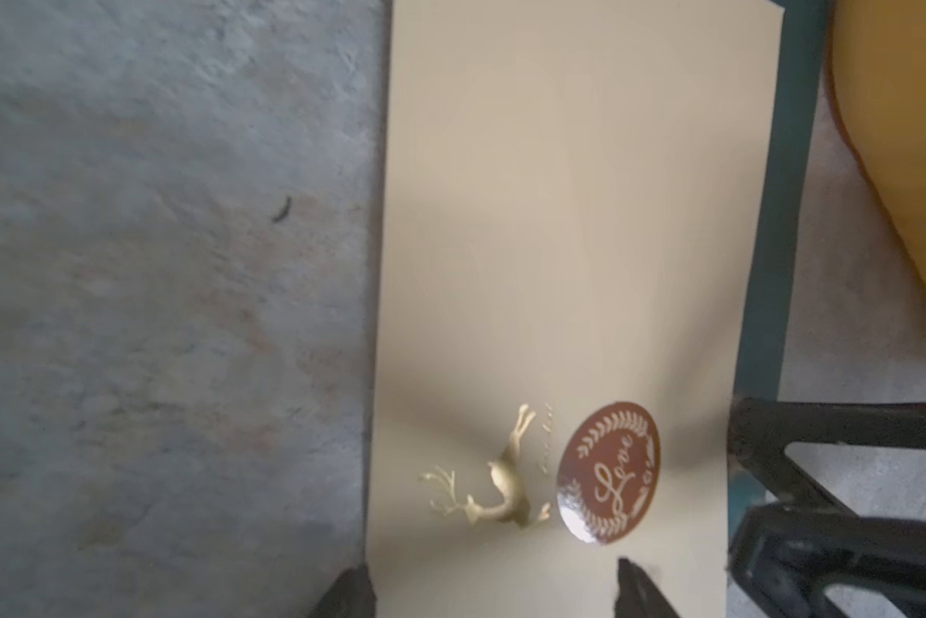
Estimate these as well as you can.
Is the left half of the image free of the brown round seal at x=608, y=469? Yes.
Cutting the print down the middle and keeping only the left piece, would you still have most of the brown round seal at x=608, y=469? No.
